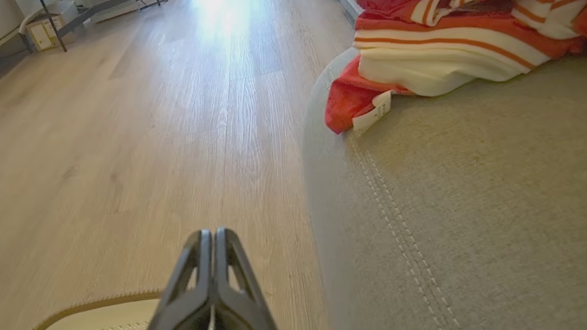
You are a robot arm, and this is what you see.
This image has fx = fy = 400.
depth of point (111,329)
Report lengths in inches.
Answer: 18.1 inches
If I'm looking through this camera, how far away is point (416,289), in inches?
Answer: 9.4 inches
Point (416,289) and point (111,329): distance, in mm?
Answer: 393 millimeters
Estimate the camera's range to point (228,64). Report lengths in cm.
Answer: 145.4 centimeters
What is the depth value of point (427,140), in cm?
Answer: 30.9 centimeters
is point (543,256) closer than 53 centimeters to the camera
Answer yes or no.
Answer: yes
